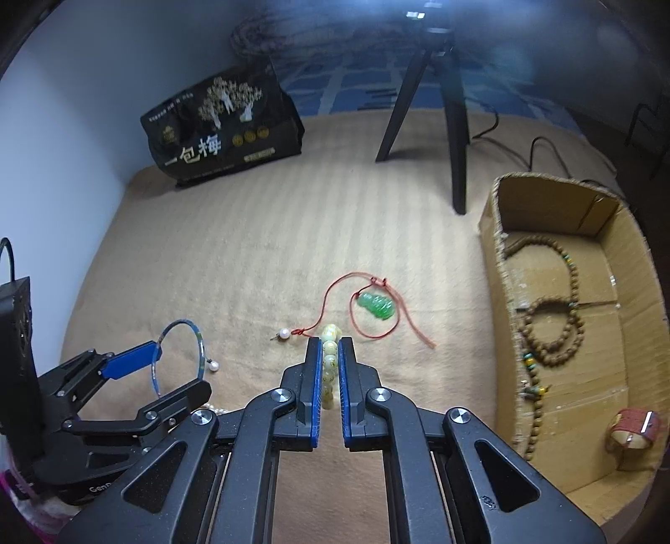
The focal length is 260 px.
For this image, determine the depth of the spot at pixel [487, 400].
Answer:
The depth is 14.3 centimeters.
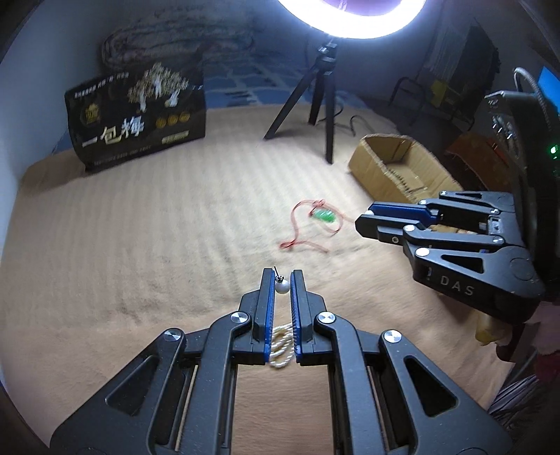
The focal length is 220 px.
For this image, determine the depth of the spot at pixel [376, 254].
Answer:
The depth is 25.1 centimeters.
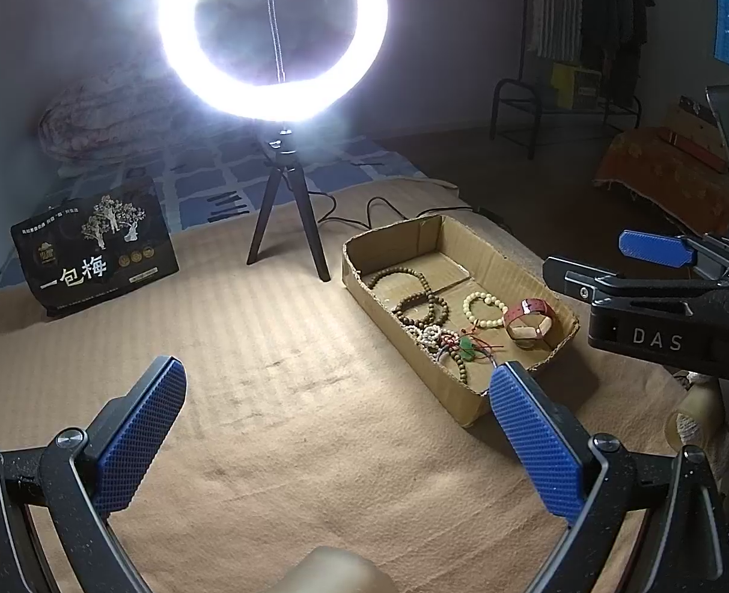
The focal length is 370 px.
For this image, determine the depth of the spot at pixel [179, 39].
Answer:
The depth is 29.0 centimeters.
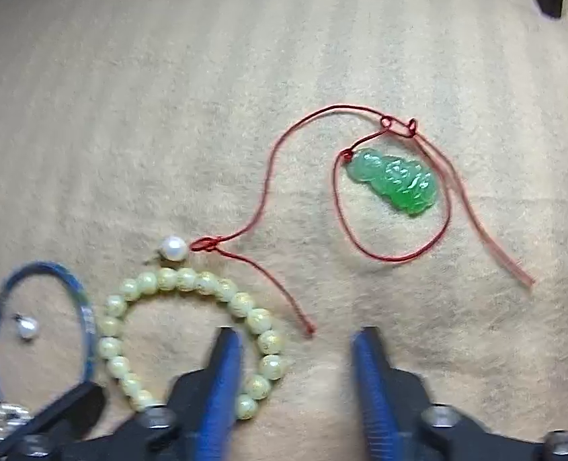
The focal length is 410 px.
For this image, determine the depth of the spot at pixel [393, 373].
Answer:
The depth is 9.2 centimeters.
